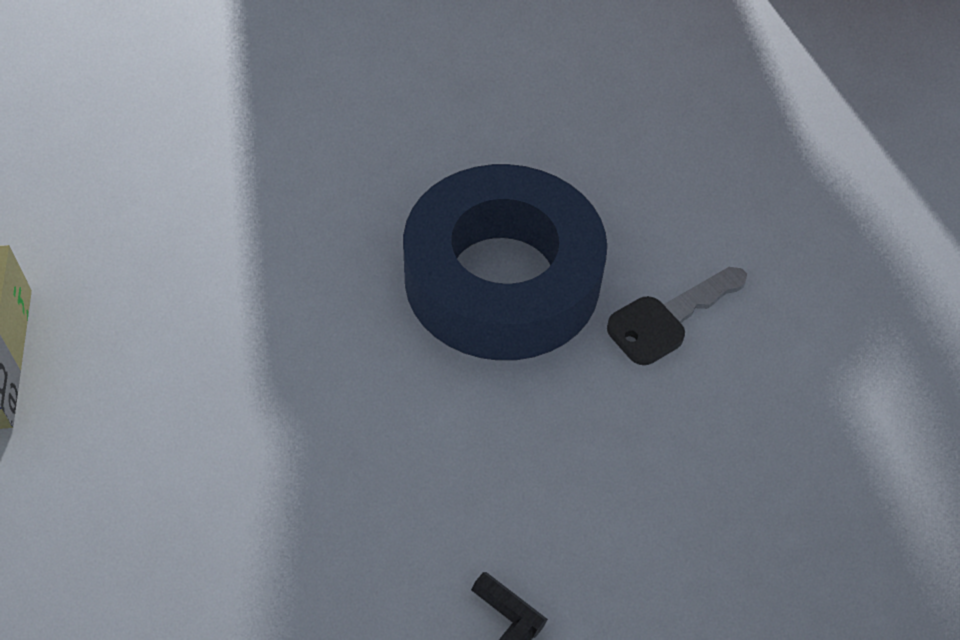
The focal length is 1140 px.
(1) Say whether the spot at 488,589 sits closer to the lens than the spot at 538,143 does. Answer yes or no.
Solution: yes
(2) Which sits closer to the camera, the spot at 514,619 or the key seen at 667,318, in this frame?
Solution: spot at 514,619
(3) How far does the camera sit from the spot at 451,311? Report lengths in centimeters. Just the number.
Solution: 32.2
